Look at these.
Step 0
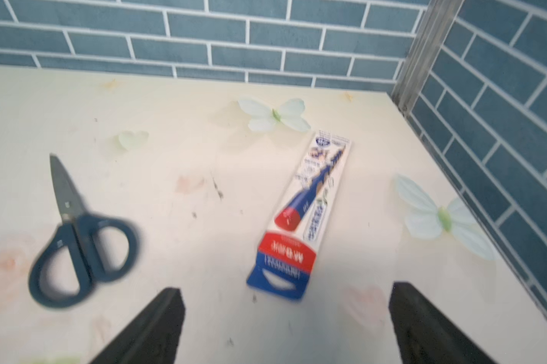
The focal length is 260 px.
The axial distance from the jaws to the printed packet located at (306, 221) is 11.3 centimeters.
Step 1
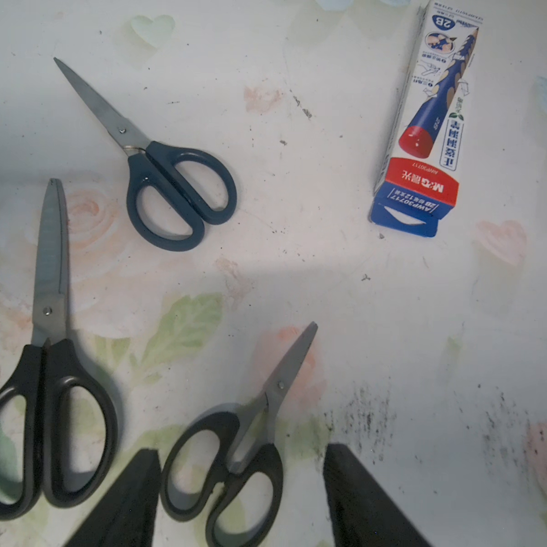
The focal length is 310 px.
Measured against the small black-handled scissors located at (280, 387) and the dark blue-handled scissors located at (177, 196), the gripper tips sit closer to the small black-handled scissors.
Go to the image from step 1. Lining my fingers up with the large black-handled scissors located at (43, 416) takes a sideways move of 9.5 centimeters to the left.
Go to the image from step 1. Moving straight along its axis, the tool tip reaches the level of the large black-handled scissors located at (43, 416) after 4.6 centimeters.
